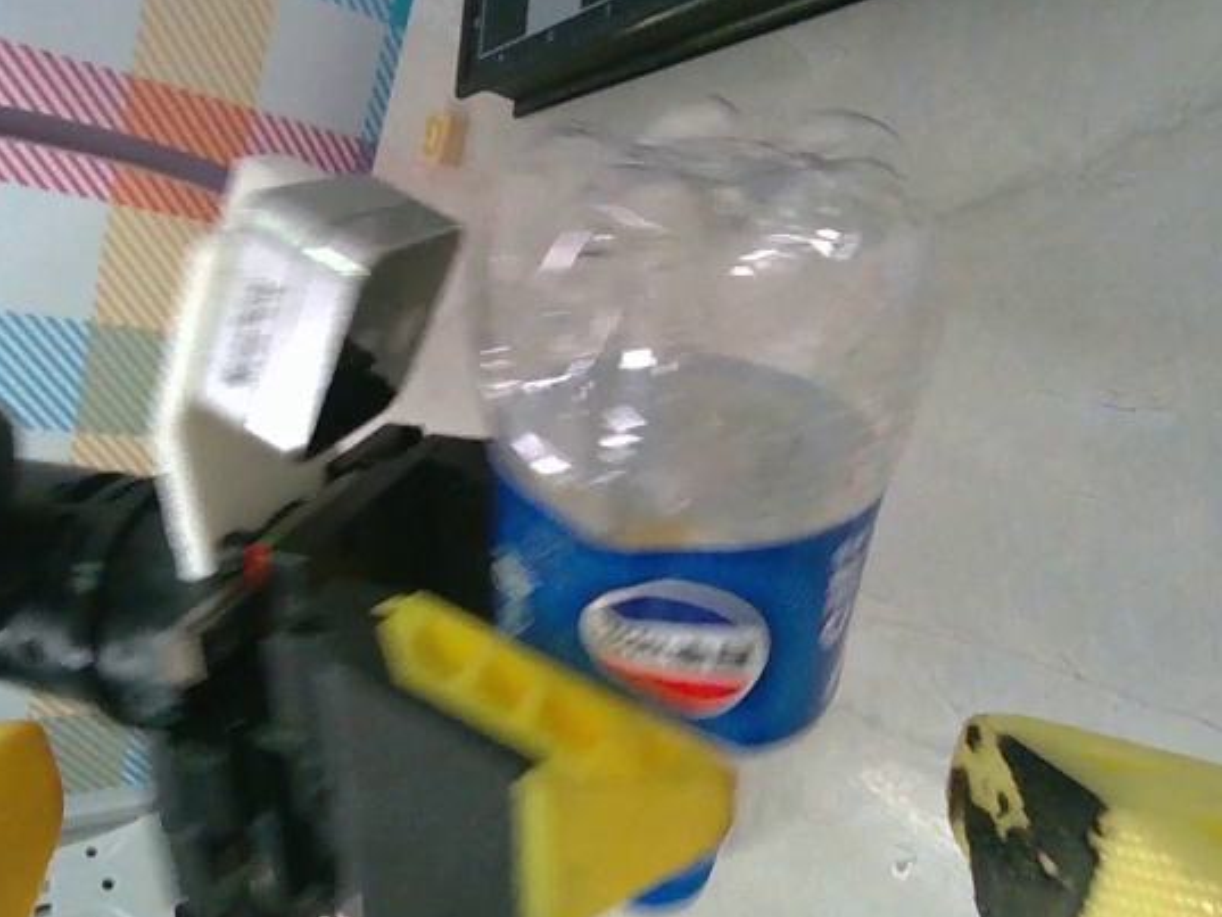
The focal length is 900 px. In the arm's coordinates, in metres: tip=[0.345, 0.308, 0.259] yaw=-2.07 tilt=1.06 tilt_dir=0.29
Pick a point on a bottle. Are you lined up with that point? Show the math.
Bottle: at (702, 538)
Going straight down, the gripper lands at: (1208, 660)
Gap right in the image ≈ -0.001 m
Gap up in the image ≈ 0.025 m
Image right, in the arm's axes = (cos(yaw), sin(yaw)) = (cos(-2.07), sin(-2.07)) = (-0.479, -0.878)
Image up, in the arm's axes = (-sin(yaw), cos(yaw)) = (0.878, -0.479)
Move = gap right · image right + gap up · image up = -0.001 · (-0.479, -0.878) + 0.025 · (0.878, -0.479) = (0.022, -0.011) m
New position = tip + move = (0.345, 0.308) + (0.022, -0.011) = (0.367, 0.297) m
Length of the move = √(0.022² + (-0.011)²) = 0.025 m
Lined up (within 0.02 m)? 0.025 ≥ 0.02, so no
